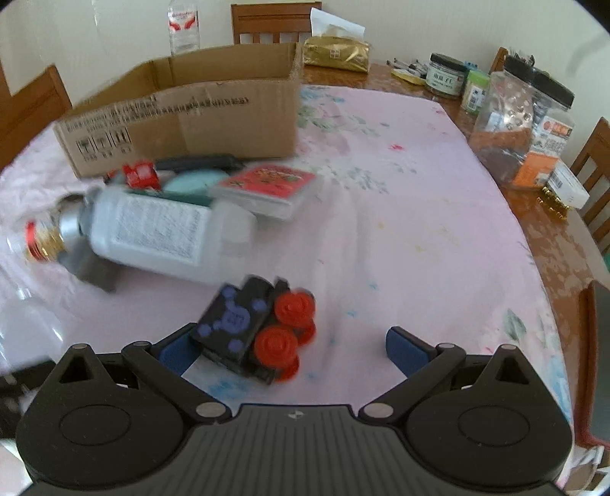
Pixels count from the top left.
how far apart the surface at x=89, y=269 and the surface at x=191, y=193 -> 9.0 cm.
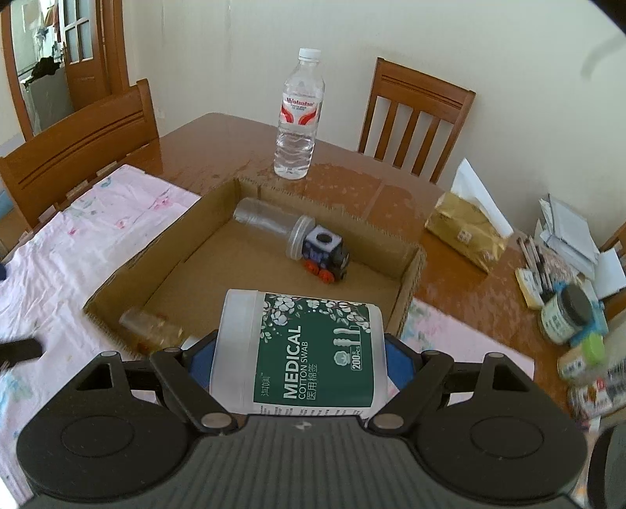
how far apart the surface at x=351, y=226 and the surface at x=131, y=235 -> 29.9 cm.
